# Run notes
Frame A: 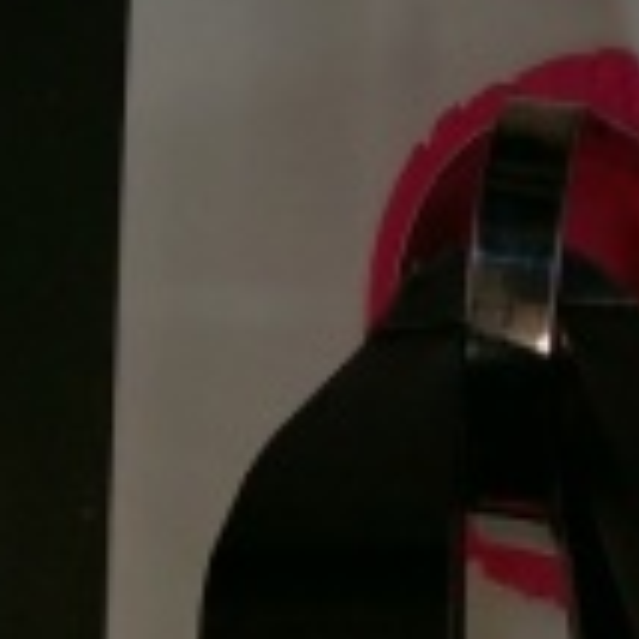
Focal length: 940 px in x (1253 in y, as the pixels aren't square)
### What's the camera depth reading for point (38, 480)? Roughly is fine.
It's about 241 millimeters away.

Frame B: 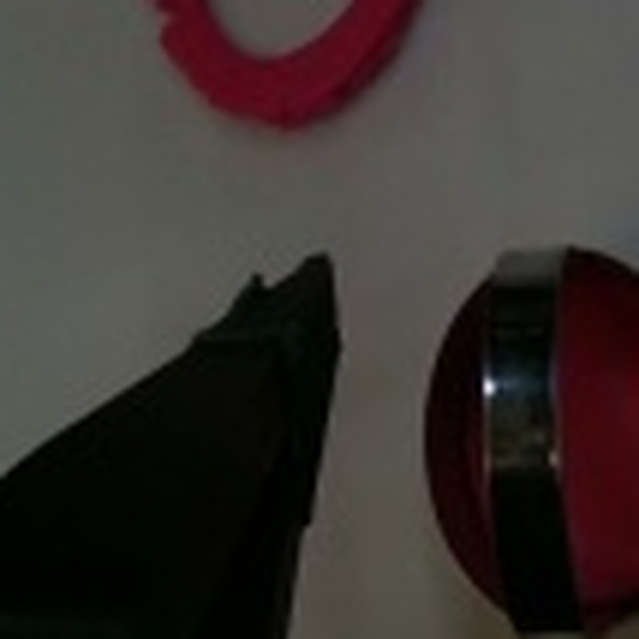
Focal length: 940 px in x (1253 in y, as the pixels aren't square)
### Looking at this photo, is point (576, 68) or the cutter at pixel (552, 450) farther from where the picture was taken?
The more distant is point (576, 68).

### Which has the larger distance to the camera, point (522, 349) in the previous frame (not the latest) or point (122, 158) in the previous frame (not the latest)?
My answer is point (122, 158) in the previous frame (not the latest).

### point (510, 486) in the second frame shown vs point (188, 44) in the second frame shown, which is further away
Point (188, 44) in the second frame shown is deeper.

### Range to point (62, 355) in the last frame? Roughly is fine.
Approximately 263 millimeters.

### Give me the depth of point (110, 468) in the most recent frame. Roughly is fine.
That's 92 millimeters.

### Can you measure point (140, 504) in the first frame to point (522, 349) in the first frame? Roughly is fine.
About 145 millimeters apart.

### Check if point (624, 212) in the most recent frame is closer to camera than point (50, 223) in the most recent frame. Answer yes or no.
yes

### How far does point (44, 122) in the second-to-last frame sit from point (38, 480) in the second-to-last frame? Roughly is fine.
I get 66 millimeters.

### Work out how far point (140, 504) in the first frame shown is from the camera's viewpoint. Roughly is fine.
Estimated at 233 millimeters.

